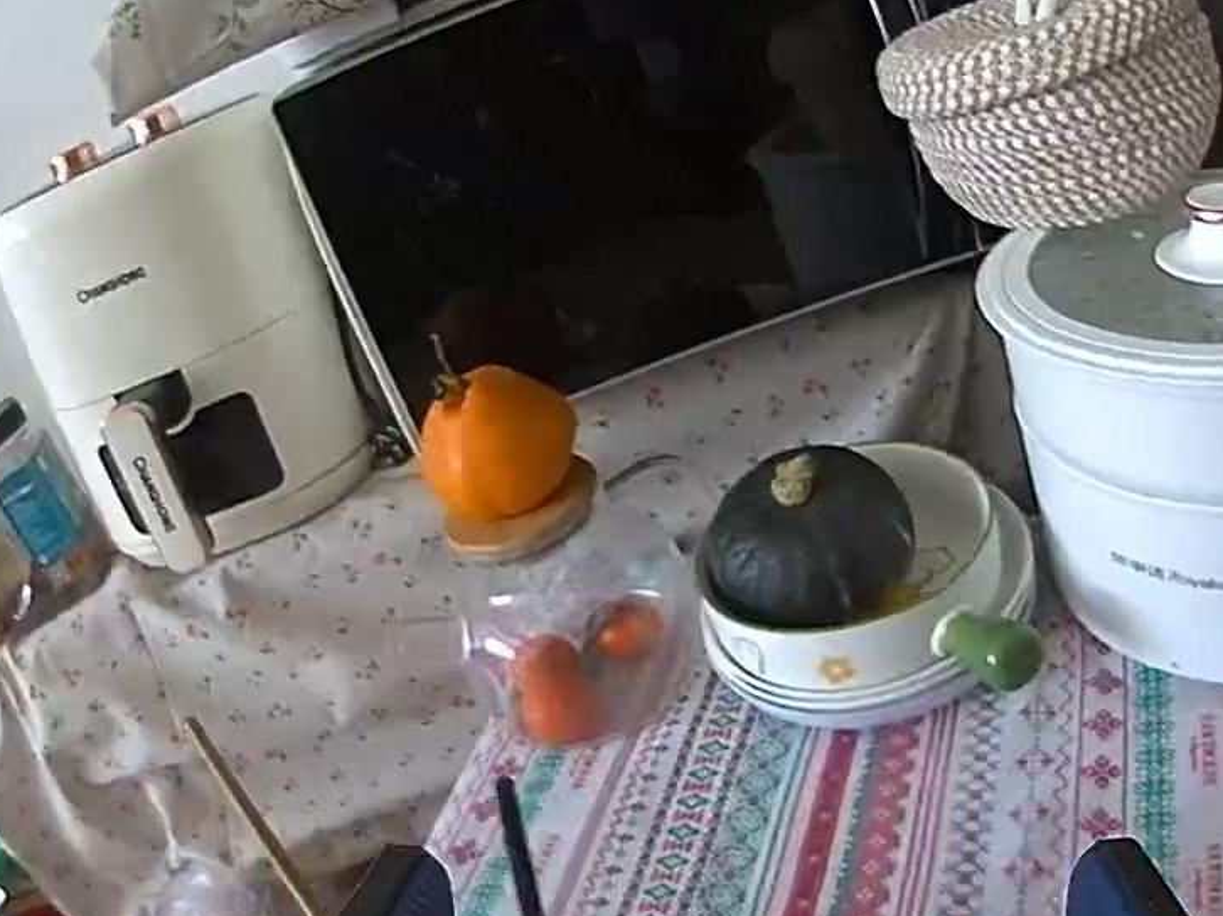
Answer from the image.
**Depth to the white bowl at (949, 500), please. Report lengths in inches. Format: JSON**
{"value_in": 20.0}

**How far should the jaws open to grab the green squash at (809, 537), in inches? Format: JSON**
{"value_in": 3.9}

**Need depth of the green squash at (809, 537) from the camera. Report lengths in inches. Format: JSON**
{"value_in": 18.6}

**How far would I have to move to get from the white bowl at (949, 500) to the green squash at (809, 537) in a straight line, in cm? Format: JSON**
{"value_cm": 8.2}

